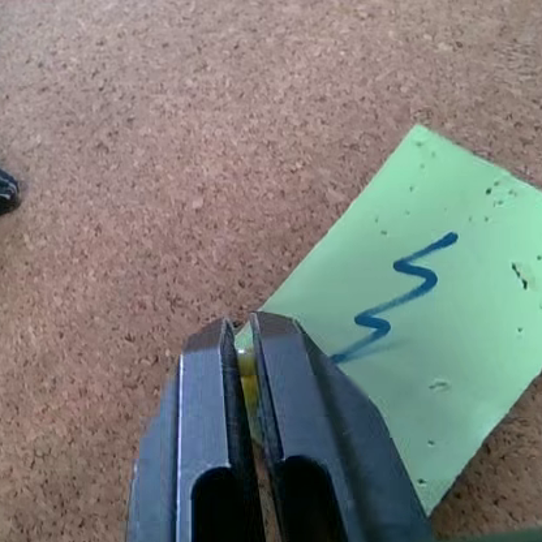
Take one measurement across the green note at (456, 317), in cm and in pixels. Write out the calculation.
Actual size ≈ 5.6 cm
Edges: (336, 223), (533, 377)
Size in the image = √((533 - 336)² + (377 - 223)²) = 250 px
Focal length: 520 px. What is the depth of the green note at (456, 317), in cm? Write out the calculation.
Depth = focal length · actual size / size in the image = 520 · 5.6 / 250 = 11.6 cm
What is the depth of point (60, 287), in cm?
13.8
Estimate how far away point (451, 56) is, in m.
0.158
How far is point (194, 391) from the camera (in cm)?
7.9
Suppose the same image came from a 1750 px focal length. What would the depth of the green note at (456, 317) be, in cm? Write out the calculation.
Depth = focal length · actual size / size in the image = 1750 · 5.6 / 250 = 39.2 cm
